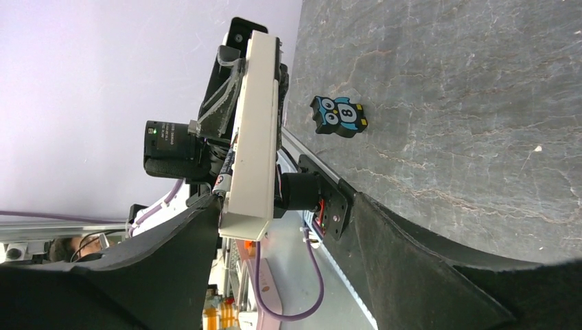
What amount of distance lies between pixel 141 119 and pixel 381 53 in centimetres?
54.0

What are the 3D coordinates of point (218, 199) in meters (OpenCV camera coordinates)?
(-0.034, 0.016, 0.142)

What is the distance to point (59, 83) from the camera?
59.5 centimetres

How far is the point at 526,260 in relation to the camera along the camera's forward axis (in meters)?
0.20

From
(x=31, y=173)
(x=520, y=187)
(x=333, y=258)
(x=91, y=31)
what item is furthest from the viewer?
(x=31, y=173)

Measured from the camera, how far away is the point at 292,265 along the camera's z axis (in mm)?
624

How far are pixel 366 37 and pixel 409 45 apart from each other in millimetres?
91

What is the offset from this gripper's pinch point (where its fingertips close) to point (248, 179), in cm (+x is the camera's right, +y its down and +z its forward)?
(-1.9, -1.1, -0.4)

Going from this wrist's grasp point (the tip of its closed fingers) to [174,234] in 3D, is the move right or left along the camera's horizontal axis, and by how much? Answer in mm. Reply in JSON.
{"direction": "left", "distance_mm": 34}

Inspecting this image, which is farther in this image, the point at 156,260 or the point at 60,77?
the point at 60,77

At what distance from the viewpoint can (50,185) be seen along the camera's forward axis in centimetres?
66.4

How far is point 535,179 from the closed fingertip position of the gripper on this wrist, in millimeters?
178

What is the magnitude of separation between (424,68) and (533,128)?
0.406 feet

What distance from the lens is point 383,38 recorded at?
0.36 m

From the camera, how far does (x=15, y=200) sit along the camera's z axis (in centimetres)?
65.4

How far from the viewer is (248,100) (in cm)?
17.5

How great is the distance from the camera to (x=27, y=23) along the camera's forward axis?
54.6cm

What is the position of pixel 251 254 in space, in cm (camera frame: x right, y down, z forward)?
(-11.6, 27.2, 90.6)

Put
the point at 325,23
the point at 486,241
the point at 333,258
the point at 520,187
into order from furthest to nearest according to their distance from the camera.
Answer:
the point at 325,23 > the point at 333,258 > the point at 486,241 > the point at 520,187

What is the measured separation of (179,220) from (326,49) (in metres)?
0.47

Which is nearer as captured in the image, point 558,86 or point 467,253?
point 467,253

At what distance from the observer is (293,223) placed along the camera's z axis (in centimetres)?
62.8

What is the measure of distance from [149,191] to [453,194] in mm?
682

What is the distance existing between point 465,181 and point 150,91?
62.9 centimetres

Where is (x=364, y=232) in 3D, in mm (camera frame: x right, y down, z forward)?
(32, 29, 128)

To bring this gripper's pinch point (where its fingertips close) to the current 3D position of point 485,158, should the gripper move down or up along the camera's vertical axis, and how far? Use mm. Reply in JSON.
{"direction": "up", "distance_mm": 23}
